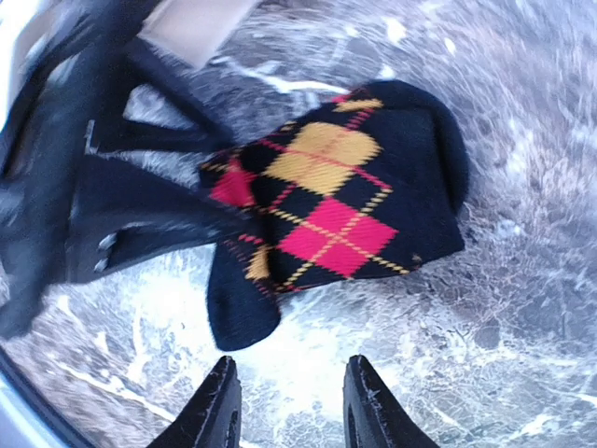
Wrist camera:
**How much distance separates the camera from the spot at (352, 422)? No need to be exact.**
Approx. 86 millimetres.

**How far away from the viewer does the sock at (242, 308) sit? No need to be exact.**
Approx. 142 millimetres.

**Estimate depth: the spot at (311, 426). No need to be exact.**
Approx. 162 millimetres.

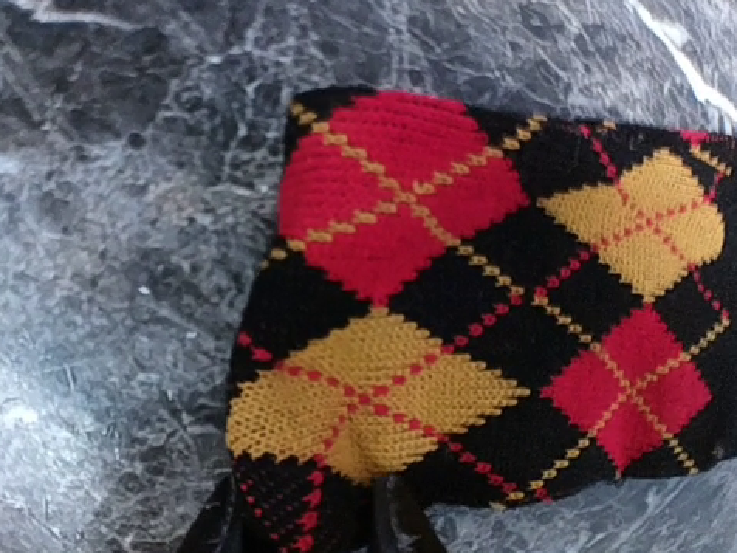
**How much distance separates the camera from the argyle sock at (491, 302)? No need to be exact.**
Approx. 96 millimetres.

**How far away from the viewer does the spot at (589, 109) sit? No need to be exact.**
Approx. 117 millimetres.

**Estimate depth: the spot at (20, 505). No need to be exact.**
Approx. 83 millimetres.

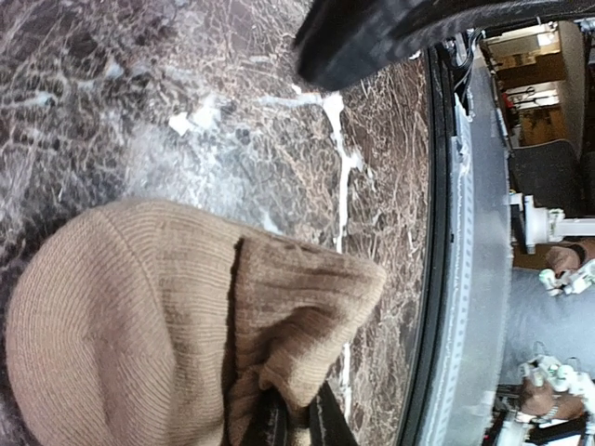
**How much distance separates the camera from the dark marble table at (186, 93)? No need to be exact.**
Approx. 85 millimetres.

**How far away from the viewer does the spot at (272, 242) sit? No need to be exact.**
Approx. 87 millimetres.

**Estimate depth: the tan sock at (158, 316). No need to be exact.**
Approx. 62 millimetres.

